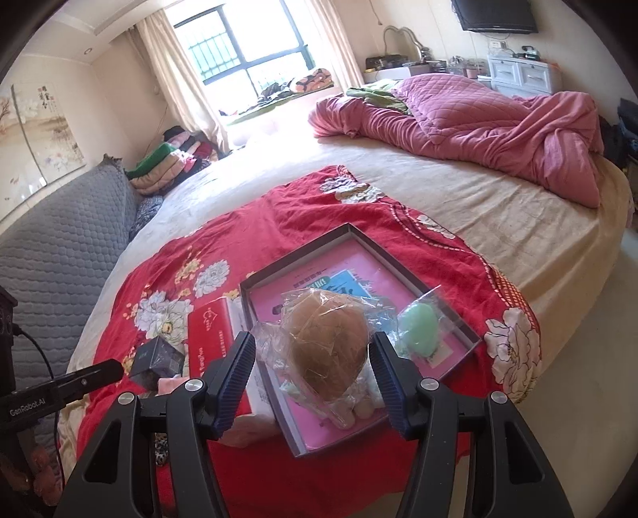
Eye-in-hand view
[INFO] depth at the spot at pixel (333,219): 494 millimetres
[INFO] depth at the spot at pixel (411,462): 184 millimetres
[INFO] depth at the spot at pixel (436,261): 330 millimetres
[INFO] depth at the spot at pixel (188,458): 44 millimetres
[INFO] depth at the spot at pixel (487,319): 243 millimetres
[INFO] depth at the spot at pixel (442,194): 452 millimetres
